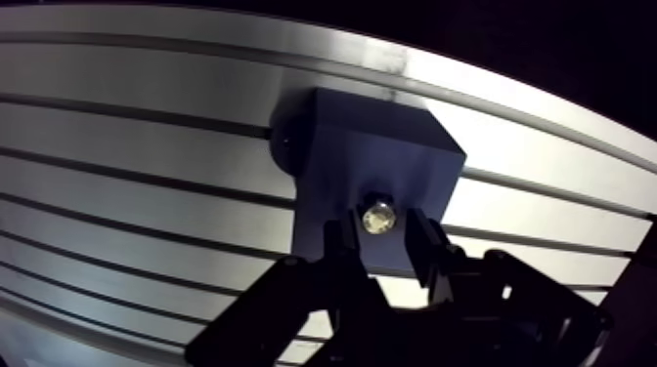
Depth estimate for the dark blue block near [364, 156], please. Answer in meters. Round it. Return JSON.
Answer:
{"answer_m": 0.17}
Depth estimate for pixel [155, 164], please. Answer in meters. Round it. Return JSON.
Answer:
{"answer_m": 0.25}
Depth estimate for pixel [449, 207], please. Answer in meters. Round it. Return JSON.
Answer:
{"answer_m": 0.27}
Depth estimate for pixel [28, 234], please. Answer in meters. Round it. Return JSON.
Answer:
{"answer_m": 0.29}
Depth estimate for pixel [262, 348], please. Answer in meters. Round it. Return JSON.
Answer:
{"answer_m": 0.10}
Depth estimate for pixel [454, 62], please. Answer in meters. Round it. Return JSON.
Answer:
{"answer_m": 0.21}
